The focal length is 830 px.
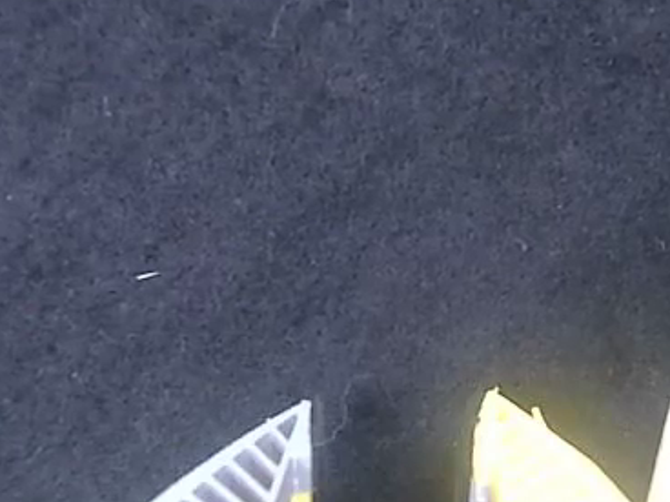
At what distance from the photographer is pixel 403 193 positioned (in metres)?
0.138

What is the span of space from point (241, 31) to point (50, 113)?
32mm

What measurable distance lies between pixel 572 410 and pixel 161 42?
0.090 meters

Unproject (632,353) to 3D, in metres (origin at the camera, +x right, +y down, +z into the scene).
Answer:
(0.052, 0.018, 0.140)

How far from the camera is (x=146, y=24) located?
0.443 feet

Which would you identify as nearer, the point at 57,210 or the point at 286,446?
the point at 286,446

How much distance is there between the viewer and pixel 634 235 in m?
0.141

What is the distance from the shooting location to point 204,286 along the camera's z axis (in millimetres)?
135

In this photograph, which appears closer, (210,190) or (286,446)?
(286,446)

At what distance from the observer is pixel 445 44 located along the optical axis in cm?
13.9

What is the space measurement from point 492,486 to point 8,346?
7.7 centimetres

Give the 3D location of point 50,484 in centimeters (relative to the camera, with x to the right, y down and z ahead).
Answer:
(-4.4, 3.7, 13.2)

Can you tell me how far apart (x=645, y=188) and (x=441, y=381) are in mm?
49

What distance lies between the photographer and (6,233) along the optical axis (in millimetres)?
133

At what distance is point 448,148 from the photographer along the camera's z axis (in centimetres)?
13.8

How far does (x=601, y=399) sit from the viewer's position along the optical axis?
5.48 inches

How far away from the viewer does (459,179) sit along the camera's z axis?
0.454 ft

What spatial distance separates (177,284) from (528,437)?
0.197ft

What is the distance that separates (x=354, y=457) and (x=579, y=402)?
0.040 metres

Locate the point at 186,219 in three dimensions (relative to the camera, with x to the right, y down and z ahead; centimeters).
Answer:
(-2.3, -0.5, 13.5)
